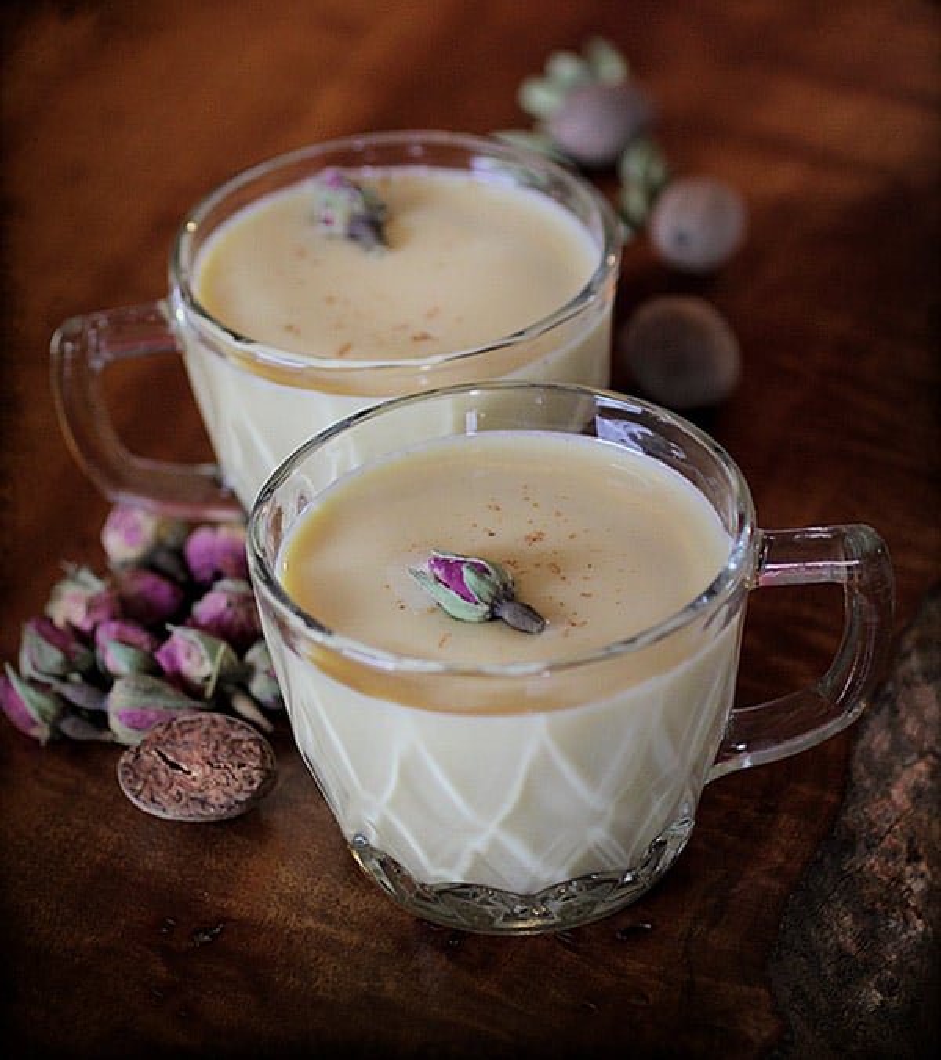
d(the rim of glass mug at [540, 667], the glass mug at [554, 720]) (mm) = 12
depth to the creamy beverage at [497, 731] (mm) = 402
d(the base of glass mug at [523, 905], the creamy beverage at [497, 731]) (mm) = 49
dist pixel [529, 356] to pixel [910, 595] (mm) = 91
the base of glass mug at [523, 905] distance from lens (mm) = 439
